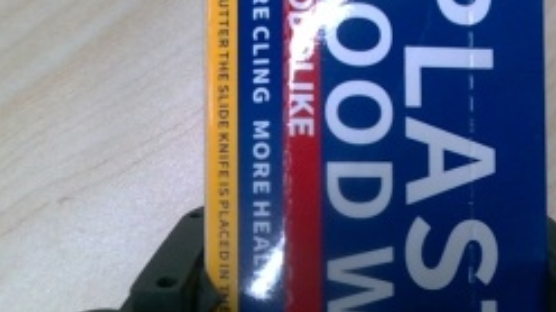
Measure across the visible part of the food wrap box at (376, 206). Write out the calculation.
True size: about 4.6 cm
Endpoints: (207, 206), (545, 206)
Size in pixels = 545 - 207 = 338 px
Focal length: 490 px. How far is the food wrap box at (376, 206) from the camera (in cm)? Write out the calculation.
Distance = focal length * true size / size in pixels = 490 * 4.6 / 338 = 6.7 cm
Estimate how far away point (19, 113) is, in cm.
11.7
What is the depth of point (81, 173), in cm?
11.9
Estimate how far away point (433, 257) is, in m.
0.064
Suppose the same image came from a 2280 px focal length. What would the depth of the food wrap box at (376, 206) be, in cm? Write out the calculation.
Distance = focal length * true size / size in pixels = 2280 * 4.6 / 338 = 31.0 cm
